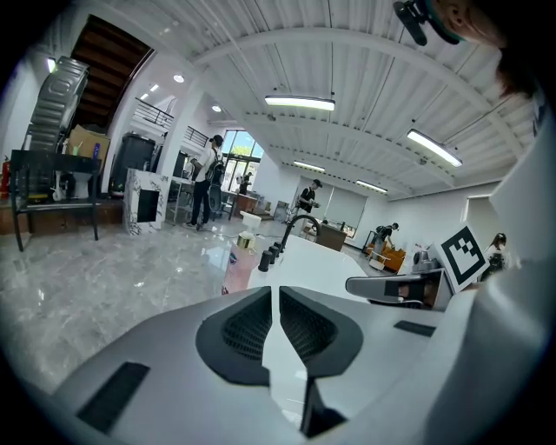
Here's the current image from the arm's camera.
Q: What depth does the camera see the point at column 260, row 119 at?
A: 2.73 m
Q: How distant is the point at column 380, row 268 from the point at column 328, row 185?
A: 3.21 m
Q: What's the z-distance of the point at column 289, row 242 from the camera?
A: 1.16 m
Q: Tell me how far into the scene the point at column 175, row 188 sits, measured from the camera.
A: 2.15 m
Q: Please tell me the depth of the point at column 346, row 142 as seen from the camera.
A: 2.71 m
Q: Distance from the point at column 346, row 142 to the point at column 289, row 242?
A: 3.07 m
